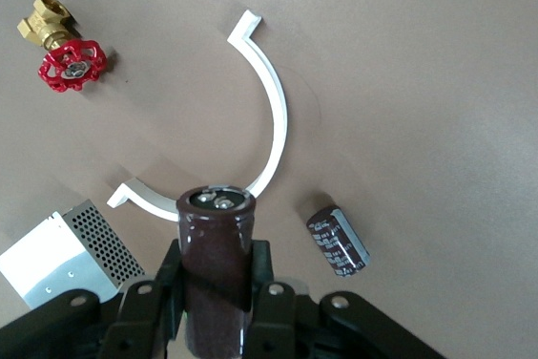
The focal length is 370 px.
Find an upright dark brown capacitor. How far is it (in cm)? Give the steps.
Position in the image: (217, 226)
Endpoints: (185, 272), (250, 272)
Apparent span = 250 - 185 = 65 px
Real span ≈ 2.4 cm
Depth = focal length · real span / apparent span = 370 · 2.4 / 65 = 13.7 cm
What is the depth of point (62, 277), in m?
0.33
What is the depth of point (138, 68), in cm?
30.6
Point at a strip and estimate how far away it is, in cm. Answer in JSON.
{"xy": [279, 116], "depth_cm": 26.6}
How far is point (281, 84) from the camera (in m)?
0.28
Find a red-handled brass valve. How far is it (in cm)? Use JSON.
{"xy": [63, 52], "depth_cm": 26.9}
